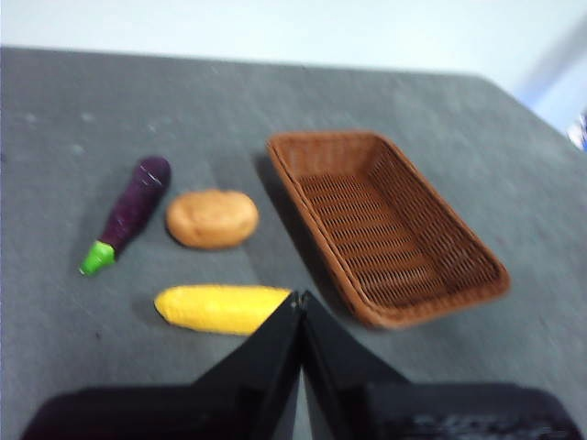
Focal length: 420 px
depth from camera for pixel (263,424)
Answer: 7.4 centimetres or so.
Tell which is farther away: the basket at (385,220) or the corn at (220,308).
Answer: The basket is further away.
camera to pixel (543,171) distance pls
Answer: That's 78.6 centimetres.
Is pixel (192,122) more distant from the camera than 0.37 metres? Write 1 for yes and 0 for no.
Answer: 1
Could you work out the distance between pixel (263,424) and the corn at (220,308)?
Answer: Straight line: 29.7 centimetres.
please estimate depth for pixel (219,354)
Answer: Its depth is about 37.0 centimetres.
